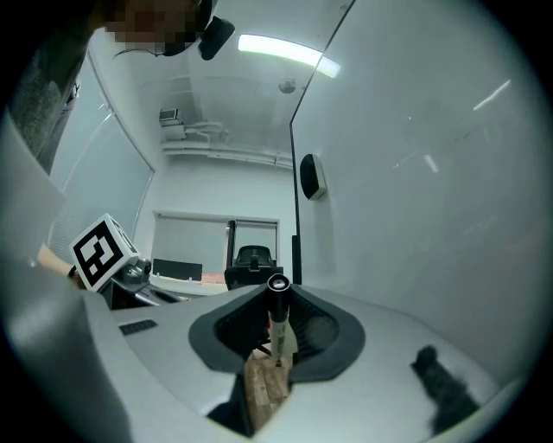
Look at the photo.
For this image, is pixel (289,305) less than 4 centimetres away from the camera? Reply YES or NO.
NO.
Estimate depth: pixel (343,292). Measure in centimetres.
~20 centimetres.
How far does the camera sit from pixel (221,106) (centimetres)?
~171 centimetres.
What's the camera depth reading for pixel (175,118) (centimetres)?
~143 centimetres.
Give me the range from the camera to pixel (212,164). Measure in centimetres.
~219 centimetres.
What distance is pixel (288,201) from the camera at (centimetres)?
~237 centimetres.
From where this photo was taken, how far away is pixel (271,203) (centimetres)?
~227 centimetres.
